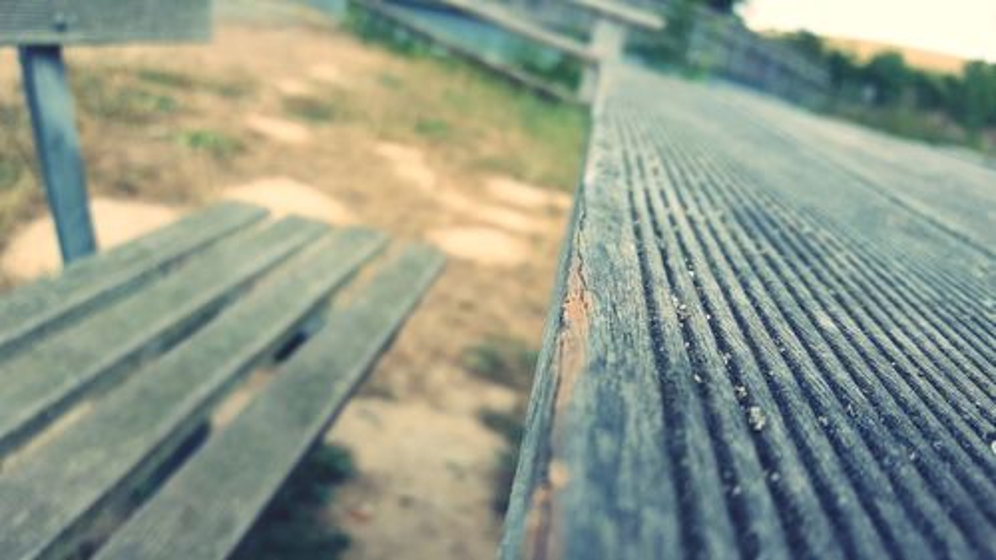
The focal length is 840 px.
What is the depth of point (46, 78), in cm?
124.8
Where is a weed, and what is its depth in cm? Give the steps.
Position in the image: (212, 142)
Edge pixels: (178, 136), (244, 150)
Span in pixels = √((244 − 178)² + (150 − 136)²) = 67 px
True span ≈ 19.0 cm
Distance = focal length × true span ÷ span in pixels = 840 × 19.0 ÷ 67 = 238.2 cm
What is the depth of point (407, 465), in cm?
142.8
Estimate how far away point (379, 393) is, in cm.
158.5
